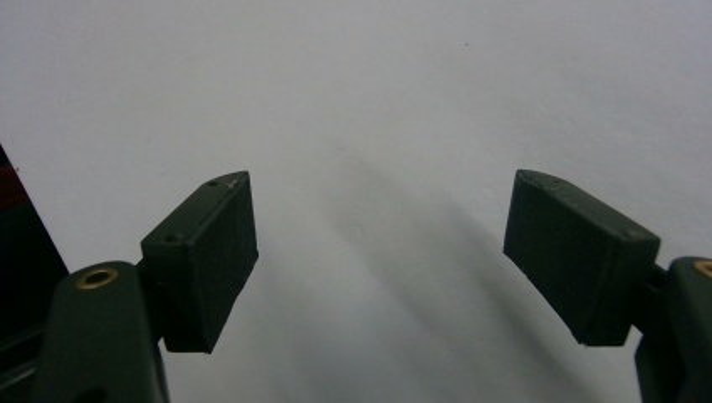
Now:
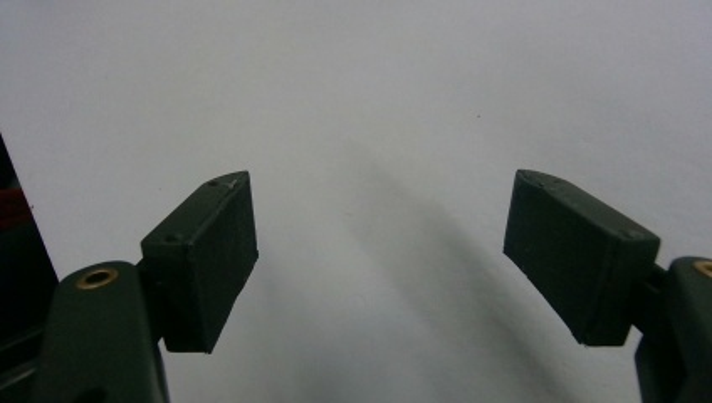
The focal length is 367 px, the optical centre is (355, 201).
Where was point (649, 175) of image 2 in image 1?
[638, 87]
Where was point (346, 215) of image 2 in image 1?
[338, 150]
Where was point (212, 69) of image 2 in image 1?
[193, 19]
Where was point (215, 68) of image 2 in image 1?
[196, 17]
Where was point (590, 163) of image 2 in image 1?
[579, 81]
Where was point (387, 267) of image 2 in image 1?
[381, 196]
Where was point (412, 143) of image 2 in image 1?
[401, 75]
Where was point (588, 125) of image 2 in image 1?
[577, 44]
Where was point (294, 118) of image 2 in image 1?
[280, 60]
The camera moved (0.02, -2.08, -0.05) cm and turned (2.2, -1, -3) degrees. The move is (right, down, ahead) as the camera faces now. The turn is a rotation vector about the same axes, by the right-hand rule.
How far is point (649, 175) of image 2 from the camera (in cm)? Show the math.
Same point in image 1: (638, 87)
Lens distortion: small
Corrected for the turn = (638, 87) rotated by (-2.2, 1, 3) degrees = (651, 116)
Parallax in y = 116 − 175 = -59 px
Pixels from centre = 116 − 201 = -85 px
Depth = (focal length × move down − pixels from centre × move ahead) ÷ parallax = (367 × (-2.08) − (-85) × (-0.05)) ÷ (-59) = (-763.36 − 4.25) ÷ (-59) = -767.61 ÷ (-59) = 13.0 cm
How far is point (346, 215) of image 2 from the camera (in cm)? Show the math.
Same point in image 1: (338, 150)
Lens distortion: small
Corrected for the turn = (338, 150) rotated by (-2.2, 1, 3) degrees = (347, 164)
Parallax in y = 164 − 215 = -51 px
Pixels from centre = 164 − 201 = -37 px
Depth = (focal length × move down − pixels from centre × move ahead) ÷ parallax = (367 × (-2.08) − (-37) × (-0.05)) ÷ (-51) = (-763.36 − 1.85) ÷ (-51) = -765.21 ÷ (-51) = 15.0 cm
